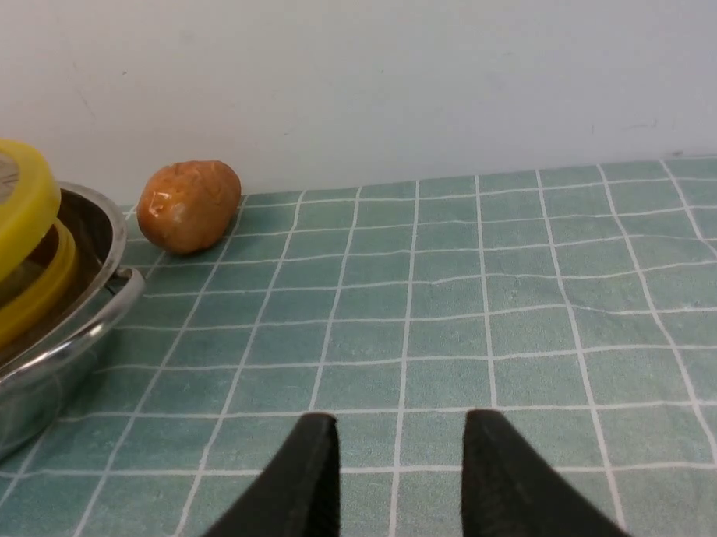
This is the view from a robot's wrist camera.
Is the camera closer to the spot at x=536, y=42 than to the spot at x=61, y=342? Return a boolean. false
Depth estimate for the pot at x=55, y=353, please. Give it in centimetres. The pot at x=55, y=353 sits about 31.9 cm away.
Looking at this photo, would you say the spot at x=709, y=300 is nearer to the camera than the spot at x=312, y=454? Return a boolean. false
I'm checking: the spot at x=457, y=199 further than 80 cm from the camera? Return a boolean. false
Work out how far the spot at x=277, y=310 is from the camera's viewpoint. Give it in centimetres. I'd say 43.9 cm.
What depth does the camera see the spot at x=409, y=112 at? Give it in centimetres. The spot at x=409, y=112 sits about 52.7 cm away.
